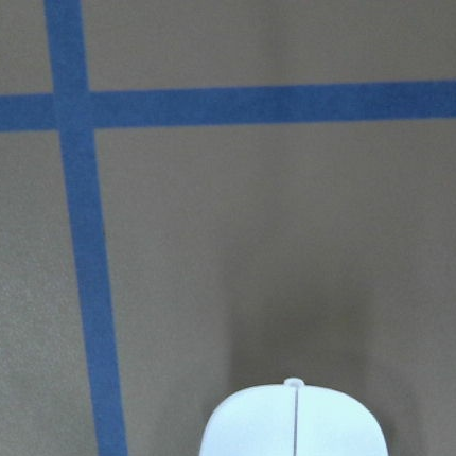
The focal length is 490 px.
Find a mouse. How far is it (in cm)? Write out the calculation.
Pixel: (291, 444)
Edge pixels: (202, 443), (385, 443)
Span in the image = 385 − 202 = 183 px
Real span ≈ 5.0 cm
Depth = focal length × real span ÷ span in the image = 490 × 5.0 ÷ 183 = 13.4 cm
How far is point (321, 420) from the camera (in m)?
0.132
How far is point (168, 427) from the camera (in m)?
0.166
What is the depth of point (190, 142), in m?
0.143
